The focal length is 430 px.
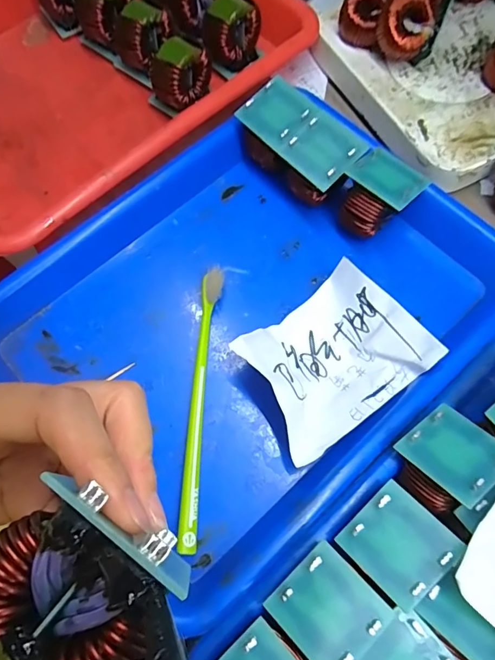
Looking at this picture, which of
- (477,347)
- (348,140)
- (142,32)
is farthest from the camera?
(142,32)

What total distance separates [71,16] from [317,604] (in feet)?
1.69

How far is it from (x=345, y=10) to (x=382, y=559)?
0.41m

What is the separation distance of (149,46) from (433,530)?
0.42m

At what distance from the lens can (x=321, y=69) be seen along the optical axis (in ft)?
1.36

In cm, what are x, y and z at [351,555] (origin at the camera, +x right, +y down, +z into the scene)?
(5.4, 11.8, 21.7)

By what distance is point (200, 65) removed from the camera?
0.36 metres

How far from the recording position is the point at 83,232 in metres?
0.31

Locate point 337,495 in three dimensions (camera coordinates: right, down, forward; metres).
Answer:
(0.051, 0.095, 0.241)

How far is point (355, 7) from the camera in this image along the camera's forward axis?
382 mm

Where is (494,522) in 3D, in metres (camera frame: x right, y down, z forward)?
(0.120, 0.095, 0.209)

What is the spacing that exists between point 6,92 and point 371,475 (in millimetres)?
450

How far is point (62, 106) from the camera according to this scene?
0.40 meters

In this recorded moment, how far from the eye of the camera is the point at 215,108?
357 mm

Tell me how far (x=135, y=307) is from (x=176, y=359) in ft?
0.17

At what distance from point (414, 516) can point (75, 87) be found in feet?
1.45

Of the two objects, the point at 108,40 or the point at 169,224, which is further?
the point at 108,40

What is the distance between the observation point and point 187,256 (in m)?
0.34

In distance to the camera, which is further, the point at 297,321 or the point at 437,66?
the point at 437,66

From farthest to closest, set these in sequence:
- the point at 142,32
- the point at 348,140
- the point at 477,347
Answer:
the point at 142,32 > the point at 348,140 > the point at 477,347

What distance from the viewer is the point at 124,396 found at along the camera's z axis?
0.477 feet

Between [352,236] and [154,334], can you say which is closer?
[154,334]

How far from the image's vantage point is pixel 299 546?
0.23 m
